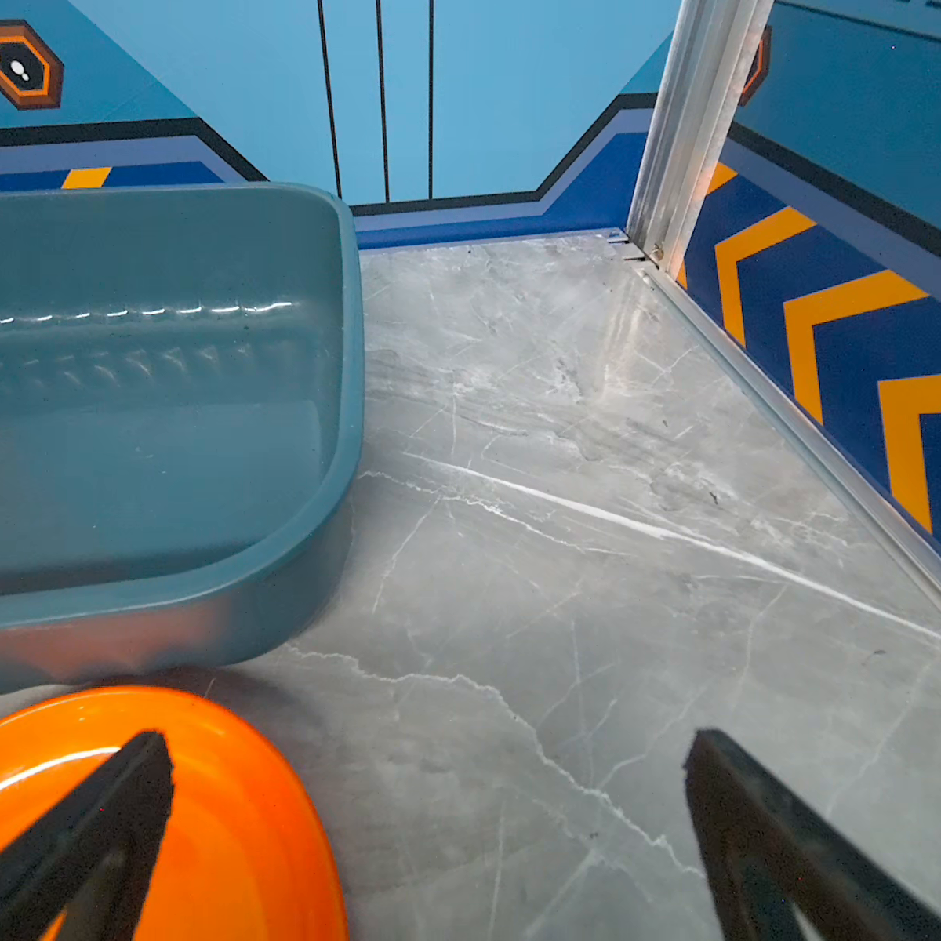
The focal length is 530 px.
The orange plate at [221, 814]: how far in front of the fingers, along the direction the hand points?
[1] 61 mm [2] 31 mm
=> 2
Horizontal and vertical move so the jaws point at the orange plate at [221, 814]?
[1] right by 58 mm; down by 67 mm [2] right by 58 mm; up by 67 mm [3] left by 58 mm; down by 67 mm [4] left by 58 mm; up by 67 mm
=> 3
